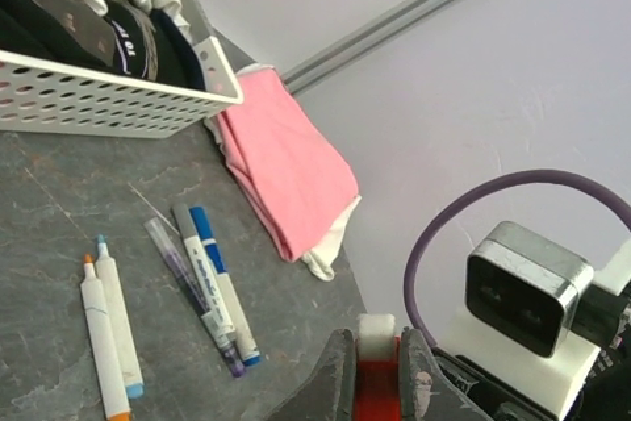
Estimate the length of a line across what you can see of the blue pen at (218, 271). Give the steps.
Actual size: about 14.2 cm
Edges: (194, 207), (253, 363)
Size in pixels = sqrt((253 - 194)^2 + (363 - 207)^2) = 167 px
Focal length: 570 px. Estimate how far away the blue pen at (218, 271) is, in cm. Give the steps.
Depth = focal length * actual size / size in pixels = 570 * 14.2 / 167 = 48.5 cm
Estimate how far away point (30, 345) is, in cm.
30.5
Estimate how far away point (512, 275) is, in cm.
20.7
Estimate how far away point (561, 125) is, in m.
0.760
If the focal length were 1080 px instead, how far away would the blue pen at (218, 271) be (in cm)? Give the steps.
Depth = focal length * actual size / size in pixels = 1080 * 14.2 / 167 = 91.8 cm
